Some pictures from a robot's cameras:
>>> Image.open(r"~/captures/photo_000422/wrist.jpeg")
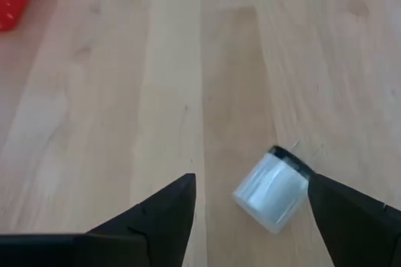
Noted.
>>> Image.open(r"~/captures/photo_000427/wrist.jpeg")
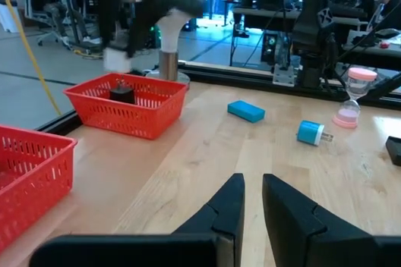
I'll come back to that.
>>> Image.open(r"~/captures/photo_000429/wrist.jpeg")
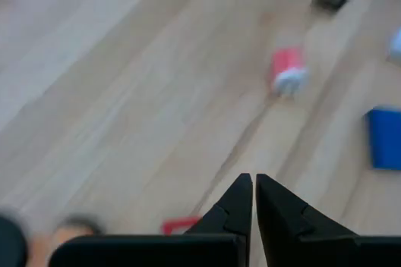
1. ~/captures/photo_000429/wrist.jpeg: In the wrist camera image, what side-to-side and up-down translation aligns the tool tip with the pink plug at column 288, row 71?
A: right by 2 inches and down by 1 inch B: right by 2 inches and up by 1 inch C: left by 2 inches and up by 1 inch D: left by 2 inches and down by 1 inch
B: right by 2 inches and up by 1 inch
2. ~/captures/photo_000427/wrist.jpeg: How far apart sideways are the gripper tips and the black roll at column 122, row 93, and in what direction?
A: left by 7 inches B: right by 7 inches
A: left by 7 inches
